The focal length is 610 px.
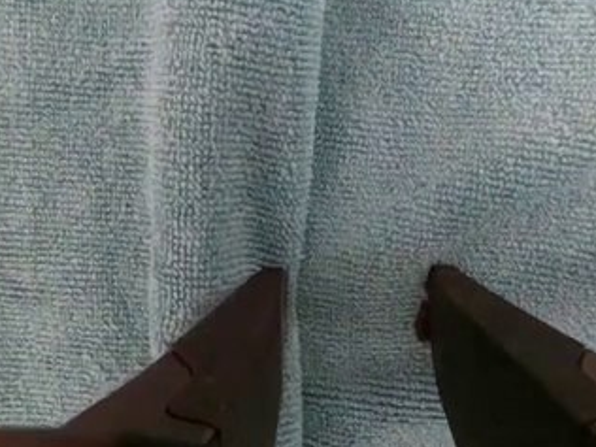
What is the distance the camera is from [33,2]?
111 mm

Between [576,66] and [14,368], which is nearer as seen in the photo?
[576,66]

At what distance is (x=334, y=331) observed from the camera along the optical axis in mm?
112

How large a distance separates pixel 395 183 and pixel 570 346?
4.1 centimetres

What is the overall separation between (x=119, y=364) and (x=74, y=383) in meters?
0.010

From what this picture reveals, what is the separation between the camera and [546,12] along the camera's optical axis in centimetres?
9.8

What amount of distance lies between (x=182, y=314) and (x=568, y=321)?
6.7 centimetres

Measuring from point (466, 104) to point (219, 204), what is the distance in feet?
0.148

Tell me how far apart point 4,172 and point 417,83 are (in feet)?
0.256

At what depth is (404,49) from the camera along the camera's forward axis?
0.103m

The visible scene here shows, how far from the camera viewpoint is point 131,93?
111 millimetres

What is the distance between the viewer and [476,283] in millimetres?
98

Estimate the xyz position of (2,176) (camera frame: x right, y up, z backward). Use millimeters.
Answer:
(-56, 9, -115)

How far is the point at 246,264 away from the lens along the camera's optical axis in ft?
0.349

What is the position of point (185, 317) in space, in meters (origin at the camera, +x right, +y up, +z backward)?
(-0.019, -0.016, -0.107)

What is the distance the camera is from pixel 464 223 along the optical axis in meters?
0.106

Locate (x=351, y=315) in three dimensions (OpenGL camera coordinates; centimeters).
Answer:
(1.0, -1.7, -11.1)

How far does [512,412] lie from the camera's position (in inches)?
2.93
